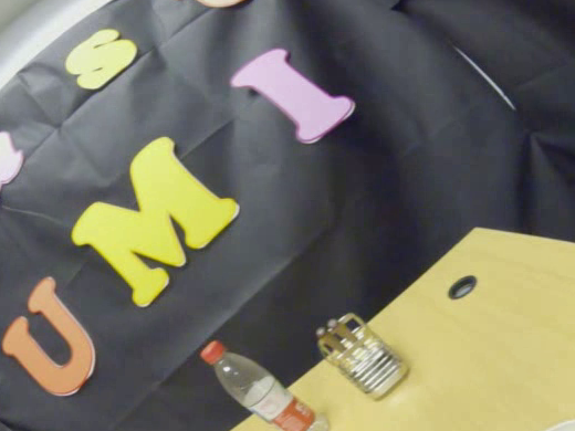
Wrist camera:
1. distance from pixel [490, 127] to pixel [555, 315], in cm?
roughly 65.3 centimetres
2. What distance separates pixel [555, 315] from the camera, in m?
Approximately 0.308 metres.
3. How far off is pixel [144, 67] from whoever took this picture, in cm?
Depth: 81.6 centimetres.
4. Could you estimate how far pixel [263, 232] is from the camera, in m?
I'd say 0.803 metres.
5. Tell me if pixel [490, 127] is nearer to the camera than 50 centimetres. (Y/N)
N
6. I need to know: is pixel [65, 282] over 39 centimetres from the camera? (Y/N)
Y
